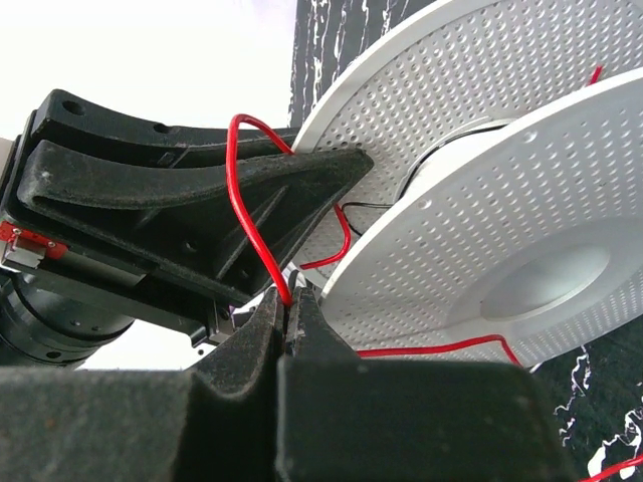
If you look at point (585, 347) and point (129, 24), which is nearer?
point (585, 347)

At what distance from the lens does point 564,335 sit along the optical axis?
0.222 meters

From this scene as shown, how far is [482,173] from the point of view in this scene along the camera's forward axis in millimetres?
116

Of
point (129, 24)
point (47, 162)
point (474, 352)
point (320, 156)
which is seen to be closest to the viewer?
point (47, 162)

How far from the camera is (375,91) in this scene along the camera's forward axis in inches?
6.19

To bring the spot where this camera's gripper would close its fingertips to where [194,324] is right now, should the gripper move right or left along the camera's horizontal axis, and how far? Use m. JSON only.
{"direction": "left", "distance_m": 0.043}

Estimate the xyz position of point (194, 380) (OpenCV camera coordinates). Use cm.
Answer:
(-1.2, 1.3, 3.9)

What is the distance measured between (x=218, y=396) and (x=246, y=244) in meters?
0.136

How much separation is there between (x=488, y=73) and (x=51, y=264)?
0.169 meters

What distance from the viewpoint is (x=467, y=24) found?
0.488 ft

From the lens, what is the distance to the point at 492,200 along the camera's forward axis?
12.5cm

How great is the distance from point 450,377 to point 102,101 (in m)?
0.709

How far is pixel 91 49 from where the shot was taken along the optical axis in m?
0.597

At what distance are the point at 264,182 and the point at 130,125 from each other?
0.183 ft

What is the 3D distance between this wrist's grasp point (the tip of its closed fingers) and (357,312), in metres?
0.027

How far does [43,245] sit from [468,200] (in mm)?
133

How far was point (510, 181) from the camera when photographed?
0.120m

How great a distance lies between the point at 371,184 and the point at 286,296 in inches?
3.19

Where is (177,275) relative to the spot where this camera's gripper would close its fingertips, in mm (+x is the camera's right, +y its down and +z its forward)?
(-46, -6, 20)

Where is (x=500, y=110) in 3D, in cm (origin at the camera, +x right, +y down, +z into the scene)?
(7.1, -5.2, 17.4)

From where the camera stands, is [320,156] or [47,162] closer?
[47,162]

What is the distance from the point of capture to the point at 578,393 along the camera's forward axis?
27.9cm

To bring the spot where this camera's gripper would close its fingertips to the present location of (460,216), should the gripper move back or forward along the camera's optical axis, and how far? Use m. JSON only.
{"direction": "back", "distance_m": 0.020}

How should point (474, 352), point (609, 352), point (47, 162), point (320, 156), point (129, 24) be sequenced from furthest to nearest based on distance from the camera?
1. point (129, 24)
2. point (609, 352)
3. point (474, 352)
4. point (320, 156)
5. point (47, 162)

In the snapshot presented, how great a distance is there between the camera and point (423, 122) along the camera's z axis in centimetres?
17.1

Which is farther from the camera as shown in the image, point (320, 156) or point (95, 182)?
point (320, 156)

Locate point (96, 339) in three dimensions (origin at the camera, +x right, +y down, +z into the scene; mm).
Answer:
(-101, 45, 193)
